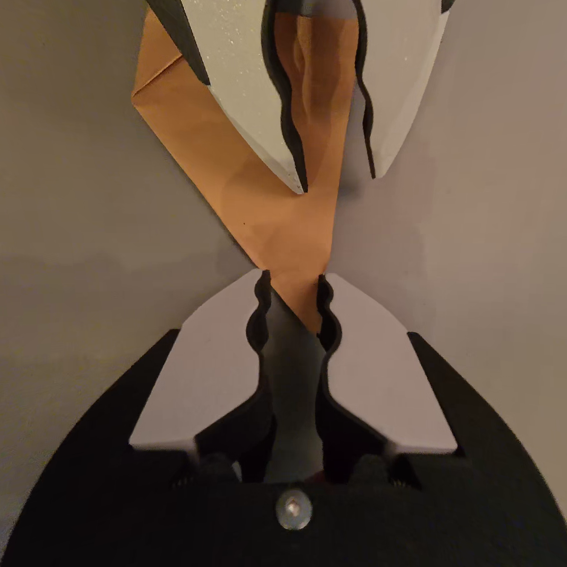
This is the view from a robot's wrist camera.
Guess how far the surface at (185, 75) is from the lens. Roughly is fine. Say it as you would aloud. six inches
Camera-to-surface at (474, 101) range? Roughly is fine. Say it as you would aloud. six inches
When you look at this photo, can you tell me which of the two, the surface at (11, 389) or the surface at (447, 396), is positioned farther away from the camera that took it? the surface at (11, 389)
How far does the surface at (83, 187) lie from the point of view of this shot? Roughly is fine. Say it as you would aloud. six inches
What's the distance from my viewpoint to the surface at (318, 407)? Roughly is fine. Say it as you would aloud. three inches
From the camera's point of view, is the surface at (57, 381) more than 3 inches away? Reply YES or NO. YES
